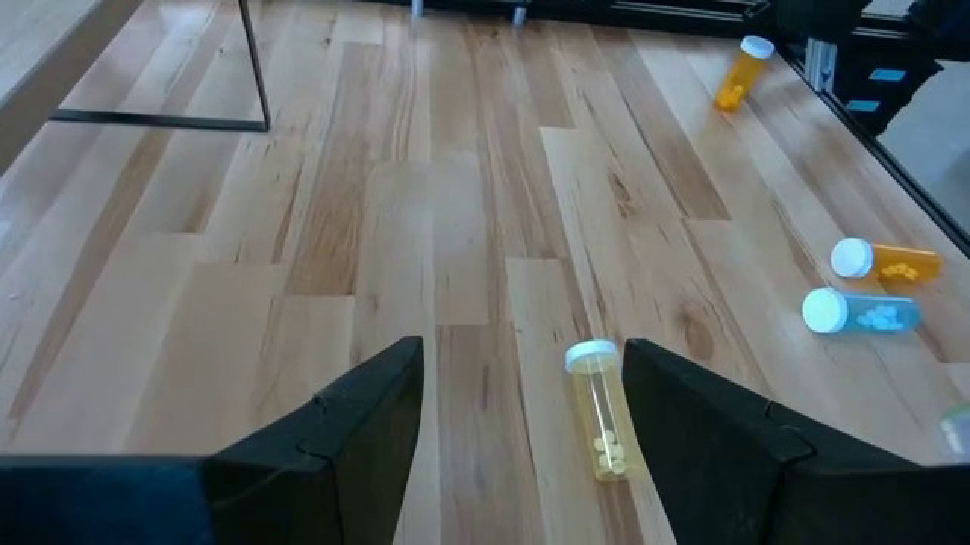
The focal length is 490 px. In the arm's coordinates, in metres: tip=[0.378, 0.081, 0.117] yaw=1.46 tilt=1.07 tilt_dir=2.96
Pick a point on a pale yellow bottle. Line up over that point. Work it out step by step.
Pale yellow bottle: pixel (603, 409)
Going straight down, the gripper lands at: (478, 522)
Offset right in the picture ≈ 0.063 m
Offset up in the picture ≈ 0.054 m
Picture right, in the arm's axes = (cos(yaw), sin(yaw)) = (cos(1.46), sin(1.46)) = (0.111, 0.994)
Picture up, in the arm's axes = (-sin(yaw), cos(yaw)) = (-0.994, 0.111)
Move = offset right * picture right + offset up * picture up = 0.063 * (0.111, 0.994) + 0.054 * (-0.994, 0.111) = (-0.047, 0.069) m
New position = tip + move = (0.378, 0.081) + (-0.047, 0.069) = (0.331, 0.150) m
Distance to move = sqrt((-0.047)^2 + 0.069^2) = 0.083 m
Lined up before the move (within 0.02 m)? 0.083 >= 0.02, so no
